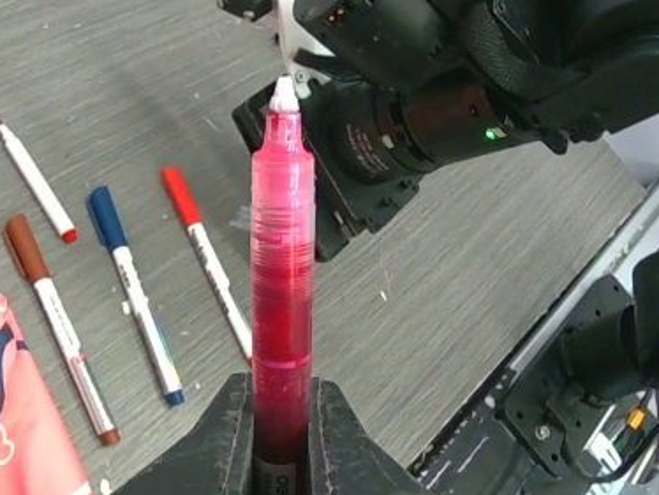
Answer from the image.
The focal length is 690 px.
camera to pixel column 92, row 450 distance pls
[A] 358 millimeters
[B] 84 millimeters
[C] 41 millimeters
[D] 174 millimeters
A
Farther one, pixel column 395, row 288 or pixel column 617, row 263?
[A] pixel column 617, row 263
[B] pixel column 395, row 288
A
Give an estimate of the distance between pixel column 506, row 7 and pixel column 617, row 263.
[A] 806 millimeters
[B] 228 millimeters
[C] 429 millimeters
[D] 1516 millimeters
C
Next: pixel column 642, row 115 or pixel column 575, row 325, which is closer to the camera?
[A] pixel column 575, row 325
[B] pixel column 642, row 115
B
